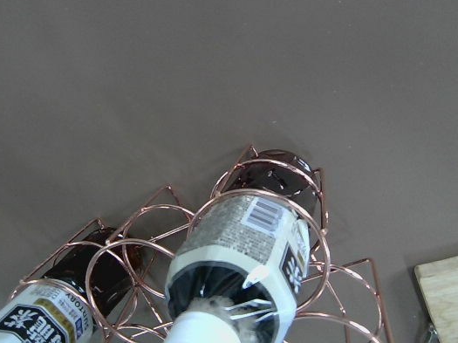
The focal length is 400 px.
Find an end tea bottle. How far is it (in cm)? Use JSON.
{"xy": [237, 272], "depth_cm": 17.6}
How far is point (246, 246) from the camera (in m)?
0.182
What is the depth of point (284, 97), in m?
0.325
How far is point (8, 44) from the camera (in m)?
0.349
